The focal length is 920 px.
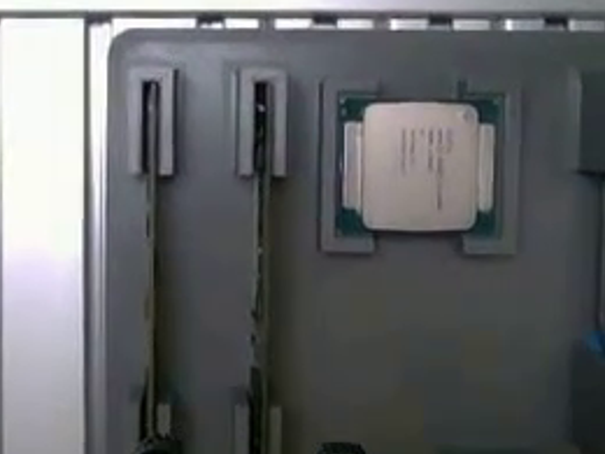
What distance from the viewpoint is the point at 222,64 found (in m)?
0.310

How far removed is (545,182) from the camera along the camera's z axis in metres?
0.326

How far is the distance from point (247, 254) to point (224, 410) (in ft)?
0.179

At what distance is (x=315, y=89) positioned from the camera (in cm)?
31.3

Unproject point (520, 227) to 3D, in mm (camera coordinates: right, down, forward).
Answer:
(72, 0, 326)

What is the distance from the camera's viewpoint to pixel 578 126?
0.324 meters

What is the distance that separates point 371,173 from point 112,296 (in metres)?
0.097

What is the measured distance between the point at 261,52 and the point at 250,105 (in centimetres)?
2.9

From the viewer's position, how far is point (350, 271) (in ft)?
1.050

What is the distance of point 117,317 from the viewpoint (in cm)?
31.3

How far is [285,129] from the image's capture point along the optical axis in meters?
0.293

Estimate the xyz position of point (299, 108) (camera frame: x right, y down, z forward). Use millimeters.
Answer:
(-2, -40, 312)

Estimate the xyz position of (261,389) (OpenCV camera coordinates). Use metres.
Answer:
(-0.014, 0.054, 0.306)

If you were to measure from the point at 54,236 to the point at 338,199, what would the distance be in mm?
100

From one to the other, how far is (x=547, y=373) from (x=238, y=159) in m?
0.131

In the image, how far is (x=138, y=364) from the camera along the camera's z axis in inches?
12.29

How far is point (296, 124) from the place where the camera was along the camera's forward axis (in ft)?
1.023

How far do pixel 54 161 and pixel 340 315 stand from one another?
0.371ft
